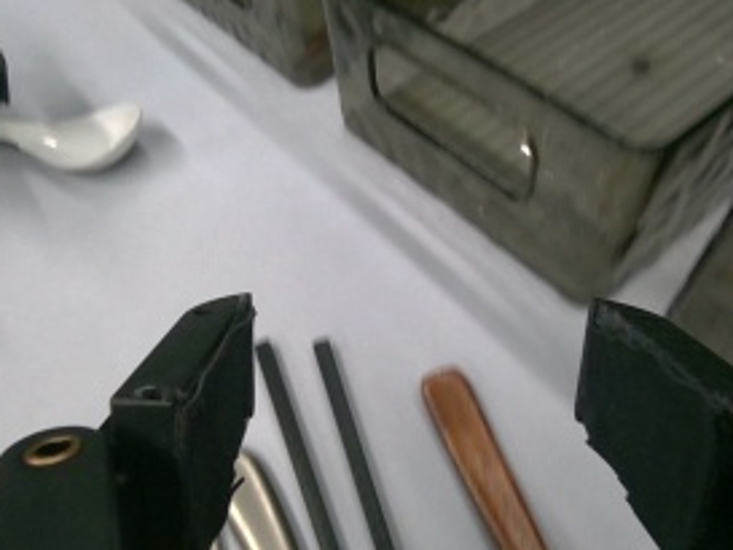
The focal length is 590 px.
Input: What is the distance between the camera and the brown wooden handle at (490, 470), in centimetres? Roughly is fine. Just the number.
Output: 18
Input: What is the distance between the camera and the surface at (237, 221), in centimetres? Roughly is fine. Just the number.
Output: 26
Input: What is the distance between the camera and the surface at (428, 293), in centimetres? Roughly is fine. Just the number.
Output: 22
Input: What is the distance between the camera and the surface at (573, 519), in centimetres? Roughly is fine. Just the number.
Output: 17
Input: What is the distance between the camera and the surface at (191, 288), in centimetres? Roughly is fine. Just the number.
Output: 24
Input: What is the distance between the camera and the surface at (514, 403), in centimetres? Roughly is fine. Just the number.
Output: 19
